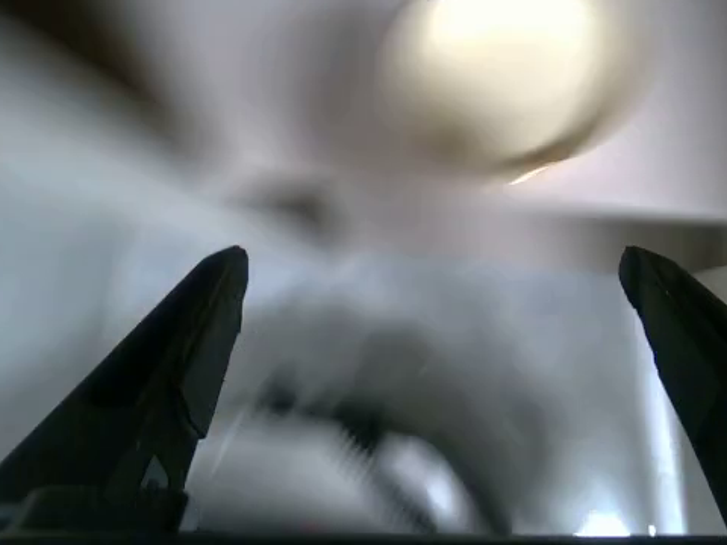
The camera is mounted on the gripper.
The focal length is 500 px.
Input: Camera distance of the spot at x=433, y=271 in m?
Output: 0.725 metres.
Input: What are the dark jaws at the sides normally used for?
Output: They are used for gripping and picking up objects.
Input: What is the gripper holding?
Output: Nothing visible
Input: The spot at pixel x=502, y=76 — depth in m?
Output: 0.303 metres.
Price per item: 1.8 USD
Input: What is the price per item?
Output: 1.8 USD
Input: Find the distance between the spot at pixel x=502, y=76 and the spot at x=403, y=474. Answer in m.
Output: 0.365 metres.
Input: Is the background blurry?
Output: Yes, the background is very blurry.
